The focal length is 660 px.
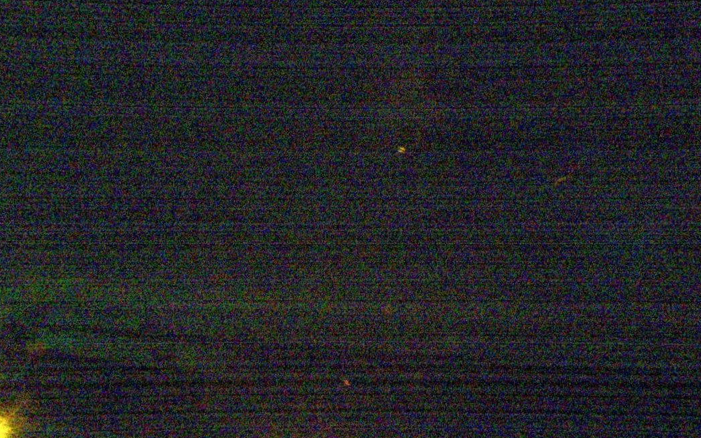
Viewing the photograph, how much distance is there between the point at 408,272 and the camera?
5.95ft

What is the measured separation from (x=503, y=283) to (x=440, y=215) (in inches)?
9.6

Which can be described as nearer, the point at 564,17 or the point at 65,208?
the point at 564,17

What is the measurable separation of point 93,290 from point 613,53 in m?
1.98

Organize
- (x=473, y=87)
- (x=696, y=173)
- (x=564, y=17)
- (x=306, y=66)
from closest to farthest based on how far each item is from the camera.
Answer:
(x=696, y=173) → (x=564, y=17) → (x=473, y=87) → (x=306, y=66)

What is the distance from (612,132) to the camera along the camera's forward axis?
4.95 feet

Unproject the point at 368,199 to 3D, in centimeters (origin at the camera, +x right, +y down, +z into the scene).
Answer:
(5, -5, 179)

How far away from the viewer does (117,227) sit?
2364 mm

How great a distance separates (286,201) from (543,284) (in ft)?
2.94

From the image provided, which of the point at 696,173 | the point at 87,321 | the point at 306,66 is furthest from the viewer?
the point at 87,321

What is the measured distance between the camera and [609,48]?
65.9 inches

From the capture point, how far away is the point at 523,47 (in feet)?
5.46

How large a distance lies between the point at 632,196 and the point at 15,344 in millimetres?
4562

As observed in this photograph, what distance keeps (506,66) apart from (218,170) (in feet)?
3.18

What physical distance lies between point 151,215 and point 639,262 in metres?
1.55

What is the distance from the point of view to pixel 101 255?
99.3 inches

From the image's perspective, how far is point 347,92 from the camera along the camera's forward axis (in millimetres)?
1858

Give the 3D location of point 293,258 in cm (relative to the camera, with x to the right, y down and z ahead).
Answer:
(-18, 12, 205)

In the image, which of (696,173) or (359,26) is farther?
(359,26)

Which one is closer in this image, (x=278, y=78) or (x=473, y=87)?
(x=473, y=87)

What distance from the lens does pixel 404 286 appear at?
169cm

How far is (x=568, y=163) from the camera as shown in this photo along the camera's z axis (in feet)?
5.08

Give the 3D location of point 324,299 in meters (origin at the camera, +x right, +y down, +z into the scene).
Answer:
(-0.08, 0.24, 2.01)
